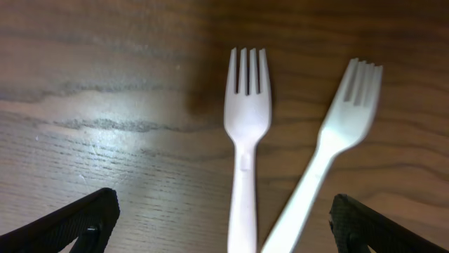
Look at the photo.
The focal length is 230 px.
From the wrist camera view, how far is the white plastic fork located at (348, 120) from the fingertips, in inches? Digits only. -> 3.5
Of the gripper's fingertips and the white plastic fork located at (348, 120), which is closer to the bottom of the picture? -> the gripper's fingertips
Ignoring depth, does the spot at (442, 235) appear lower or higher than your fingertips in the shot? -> lower
